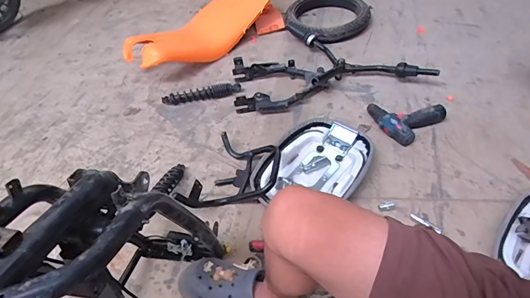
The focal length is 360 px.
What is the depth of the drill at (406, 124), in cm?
114.0
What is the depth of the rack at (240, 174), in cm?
100.6
